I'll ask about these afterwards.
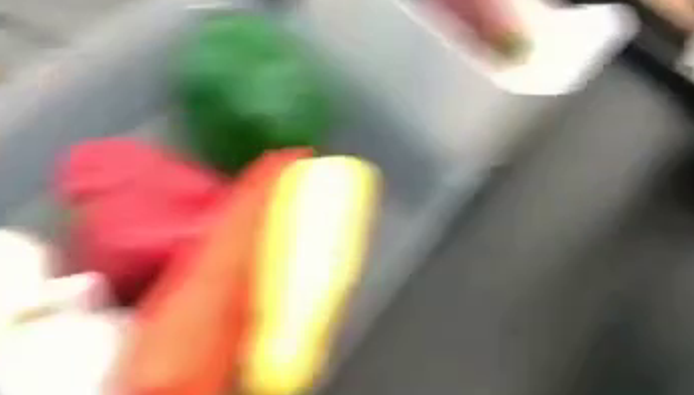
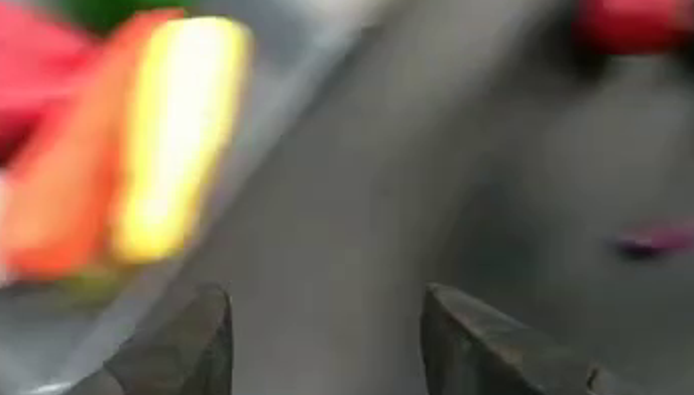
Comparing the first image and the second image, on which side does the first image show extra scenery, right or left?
Left

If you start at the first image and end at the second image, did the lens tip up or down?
Down

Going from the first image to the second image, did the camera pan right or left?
Right

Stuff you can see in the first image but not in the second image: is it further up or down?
Up

